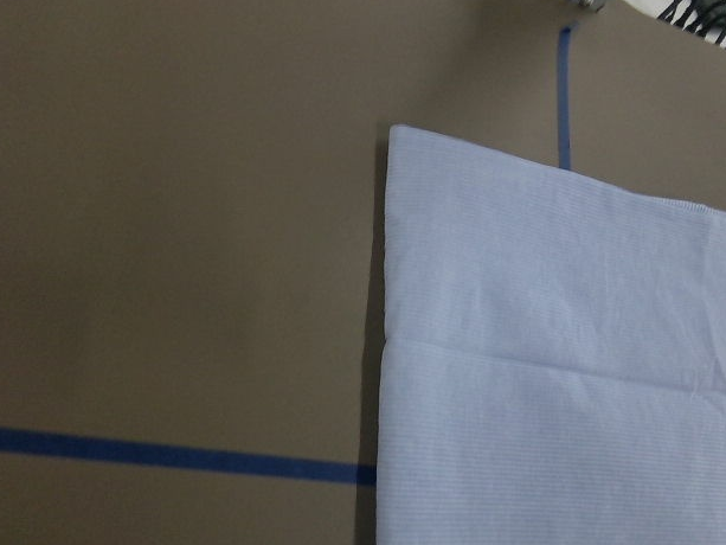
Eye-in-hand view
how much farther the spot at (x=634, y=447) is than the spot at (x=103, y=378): 3.2 inches
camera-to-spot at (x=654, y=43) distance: 18.1 inches
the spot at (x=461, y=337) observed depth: 12.6 inches
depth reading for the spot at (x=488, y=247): 13.5 inches
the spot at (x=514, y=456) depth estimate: 11.9 inches
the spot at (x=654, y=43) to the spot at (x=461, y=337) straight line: 13.0 inches
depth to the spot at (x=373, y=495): 10.8 inches
